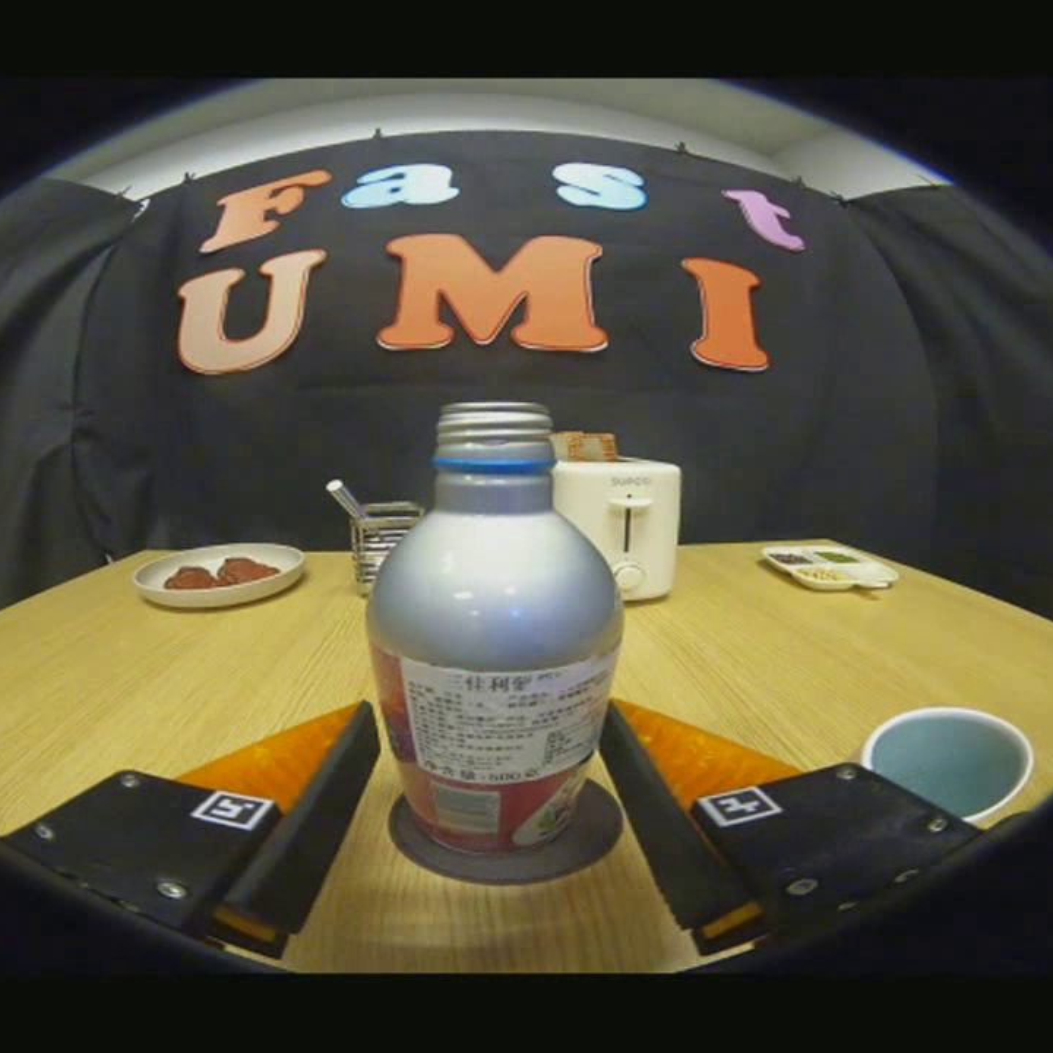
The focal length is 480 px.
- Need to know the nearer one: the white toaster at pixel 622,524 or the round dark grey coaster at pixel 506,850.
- The round dark grey coaster.
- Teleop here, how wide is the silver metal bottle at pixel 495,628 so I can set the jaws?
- About 6.1 centimeters.
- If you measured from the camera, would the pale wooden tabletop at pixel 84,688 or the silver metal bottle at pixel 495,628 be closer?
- The silver metal bottle.
